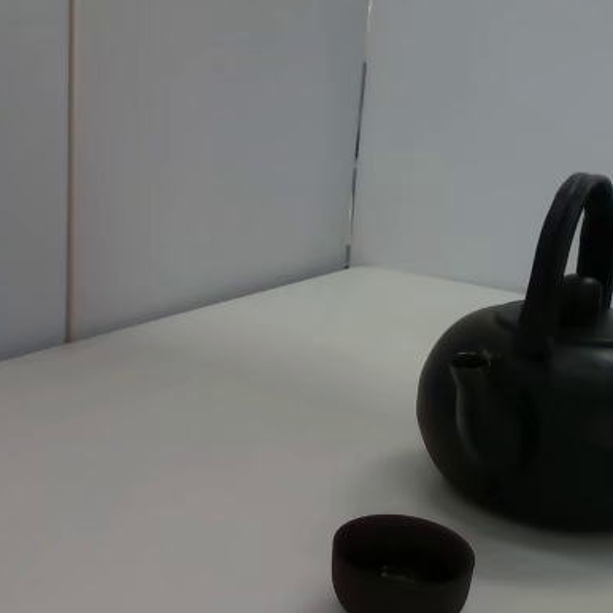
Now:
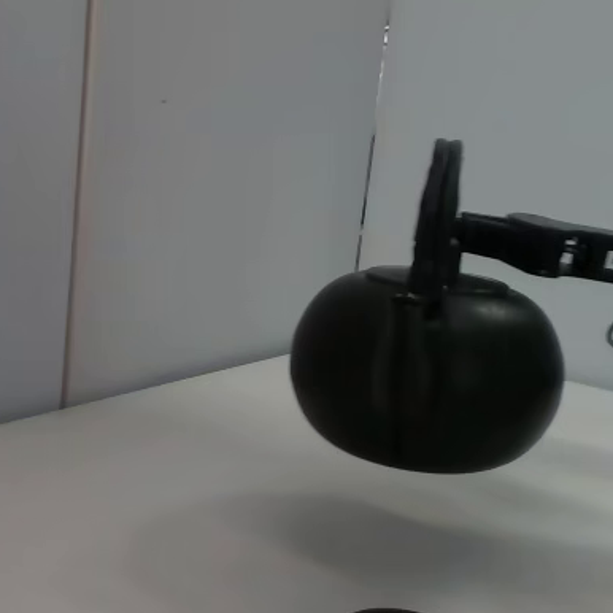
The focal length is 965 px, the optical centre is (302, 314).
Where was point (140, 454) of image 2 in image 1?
[147, 383]
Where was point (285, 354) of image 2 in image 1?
[286, 285]
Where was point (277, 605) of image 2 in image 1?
[282, 517]
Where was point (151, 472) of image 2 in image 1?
[158, 398]
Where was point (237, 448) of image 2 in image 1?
[241, 374]
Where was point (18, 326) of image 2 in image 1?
[21, 261]
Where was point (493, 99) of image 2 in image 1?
[488, 19]
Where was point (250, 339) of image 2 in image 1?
[251, 269]
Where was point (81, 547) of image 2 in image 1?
[93, 469]
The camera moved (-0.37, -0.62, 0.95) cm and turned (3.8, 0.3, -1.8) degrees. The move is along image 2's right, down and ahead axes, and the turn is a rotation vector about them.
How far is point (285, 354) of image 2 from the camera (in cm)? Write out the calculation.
Match in image 1: (286, 285)
Lens distortion: small
Corrected for the turn = (286, 285) rotated by (-3.8, -0.3, 1.8) degrees = (281, 348)
Parallax in y = 348 - 354 = -6 px, too small to triangulate
Estimated depth ≈ 90.5 cm
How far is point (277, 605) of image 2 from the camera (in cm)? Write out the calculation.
Match in image 1: (282, 517)
Lens distortion: small
Corrected for the turn = (282, 517) rotated by (-3.8, -0.3, 1.8) degrees = (269, 584)
Parallax in y = 584 - 605 = -21 px
Pixels from centre = 584 - 314 = 270 px
Depth = (focal length · move down - pixels from centre · move ahead) / parallax = (965 · (-0.62) - 270 · 0.95) / (-21) = (-598.3 - 256.5) / (-21) = -854.8 / (-21) = 40.7 cm
